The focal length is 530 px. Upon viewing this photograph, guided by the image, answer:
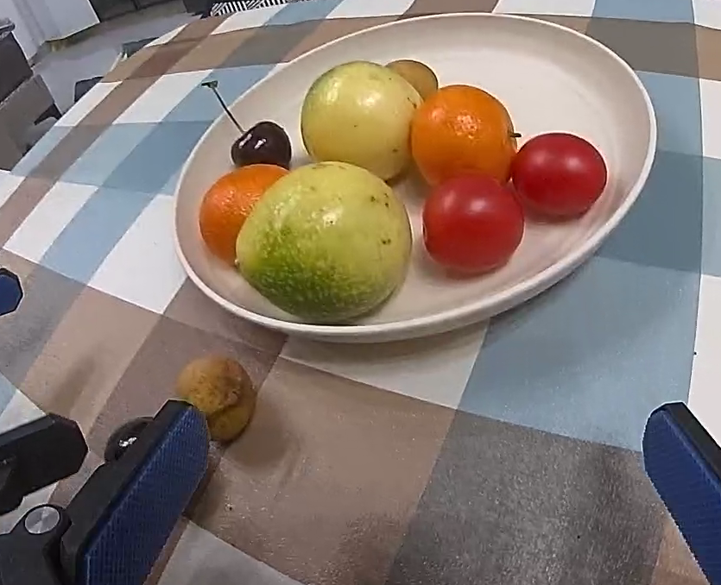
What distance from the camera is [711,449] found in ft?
0.267

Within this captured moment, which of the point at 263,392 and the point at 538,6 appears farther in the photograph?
the point at 538,6

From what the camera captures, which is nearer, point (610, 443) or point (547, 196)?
point (610, 443)

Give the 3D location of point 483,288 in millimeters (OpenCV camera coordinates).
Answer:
(43, -1, 183)

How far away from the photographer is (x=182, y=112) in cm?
36.5

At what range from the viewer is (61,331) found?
0.831 feet

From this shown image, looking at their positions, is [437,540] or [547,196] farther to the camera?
[547,196]

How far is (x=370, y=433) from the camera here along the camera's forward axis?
169mm

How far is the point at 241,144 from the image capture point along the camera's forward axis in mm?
250

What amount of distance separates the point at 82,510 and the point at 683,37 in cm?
35.5

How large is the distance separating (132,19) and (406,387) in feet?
10.660

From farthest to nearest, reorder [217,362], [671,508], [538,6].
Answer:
[538,6] → [217,362] → [671,508]

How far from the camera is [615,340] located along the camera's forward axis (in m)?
0.160

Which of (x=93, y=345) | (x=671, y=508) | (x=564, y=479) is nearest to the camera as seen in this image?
(x=671, y=508)

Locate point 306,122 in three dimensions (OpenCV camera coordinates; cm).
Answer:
(-2.4, -7.1, 21.6)

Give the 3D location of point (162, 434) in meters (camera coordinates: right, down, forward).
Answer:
(-0.039, 0.028, 0.097)

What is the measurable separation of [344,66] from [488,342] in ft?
0.419

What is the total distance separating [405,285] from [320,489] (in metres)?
0.081

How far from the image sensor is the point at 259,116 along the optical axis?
10.98 inches

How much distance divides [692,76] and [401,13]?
22.4 centimetres

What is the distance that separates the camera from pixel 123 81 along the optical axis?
465mm

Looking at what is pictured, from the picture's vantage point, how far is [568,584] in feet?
0.396

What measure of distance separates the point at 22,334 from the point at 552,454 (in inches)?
11.15
